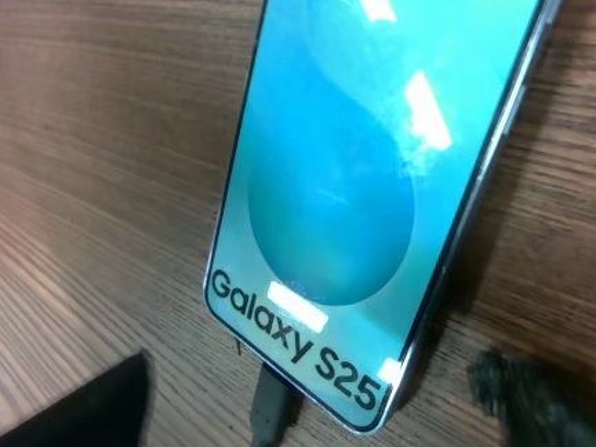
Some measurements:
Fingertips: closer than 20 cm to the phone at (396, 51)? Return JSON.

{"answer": true}

